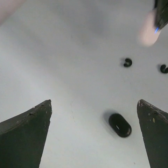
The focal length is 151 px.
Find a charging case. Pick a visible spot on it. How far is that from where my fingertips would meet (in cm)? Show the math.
Where the fingertips would meet: pixel (93, 103), depth ≈ 14.9 cm
Charging case: pixel (119, 124), depth ≈ 37.1 cm
Forward = object depth - fingertip depth = 37.1 - 14.9 = 22.2 cm
Right of the fingertips ≈ 6.1 cm
Down from the fingertips ≈ 8.1 cm
Distance = sqrt(forward^2 + right^2 + down^2) = sqrt(22.2^2 + 6.1^2 + 8.1^2) = 24.4 cm
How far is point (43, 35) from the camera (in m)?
0.496
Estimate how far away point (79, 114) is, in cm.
41.5
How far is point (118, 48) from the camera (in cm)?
44.5
